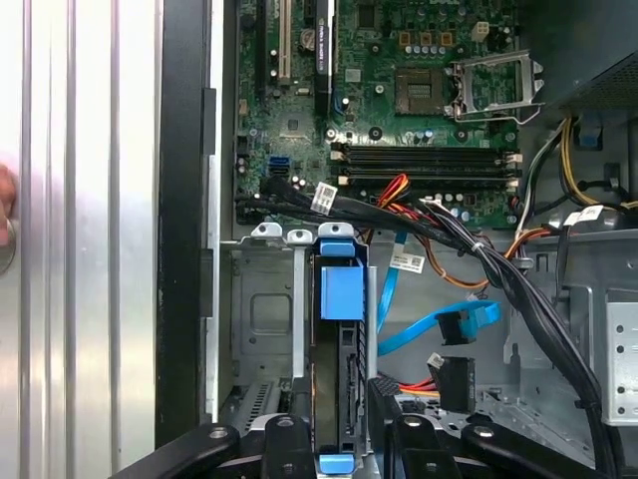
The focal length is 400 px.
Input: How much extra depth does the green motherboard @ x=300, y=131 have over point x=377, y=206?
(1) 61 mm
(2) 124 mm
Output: 1
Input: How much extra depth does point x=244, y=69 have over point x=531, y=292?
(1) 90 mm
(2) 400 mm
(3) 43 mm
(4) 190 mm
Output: 1
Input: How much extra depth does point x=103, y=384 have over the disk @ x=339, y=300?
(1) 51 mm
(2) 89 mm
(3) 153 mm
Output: 3
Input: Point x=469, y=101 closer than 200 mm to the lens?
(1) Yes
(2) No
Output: 2
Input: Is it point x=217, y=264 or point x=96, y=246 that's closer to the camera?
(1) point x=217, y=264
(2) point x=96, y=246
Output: 1
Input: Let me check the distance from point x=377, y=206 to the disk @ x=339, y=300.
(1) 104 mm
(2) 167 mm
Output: 1
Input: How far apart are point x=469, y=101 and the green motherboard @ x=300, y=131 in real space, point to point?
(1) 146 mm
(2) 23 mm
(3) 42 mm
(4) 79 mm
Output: 1
